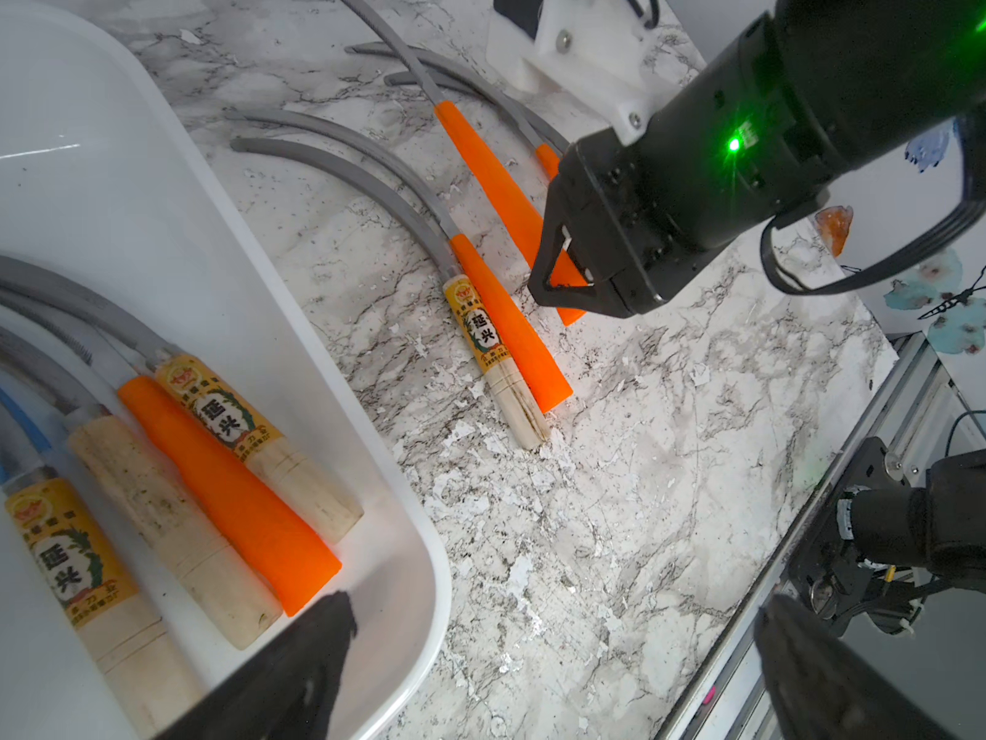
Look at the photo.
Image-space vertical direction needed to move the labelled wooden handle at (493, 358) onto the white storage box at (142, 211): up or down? up
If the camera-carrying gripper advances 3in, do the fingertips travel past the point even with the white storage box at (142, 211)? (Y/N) N
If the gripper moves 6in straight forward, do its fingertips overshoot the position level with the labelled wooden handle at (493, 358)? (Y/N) N
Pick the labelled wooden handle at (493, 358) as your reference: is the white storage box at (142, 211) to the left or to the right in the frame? left
